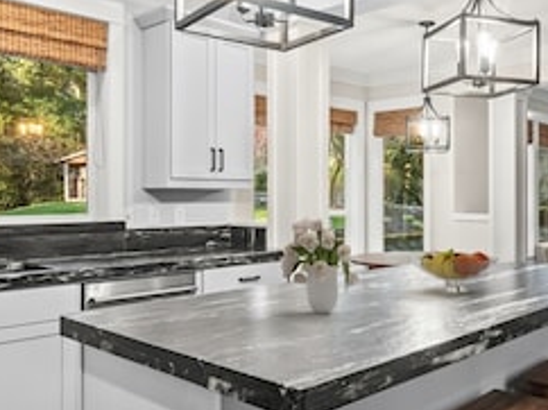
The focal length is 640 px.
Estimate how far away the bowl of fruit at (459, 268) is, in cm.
217.0
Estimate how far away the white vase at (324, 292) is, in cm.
181.7
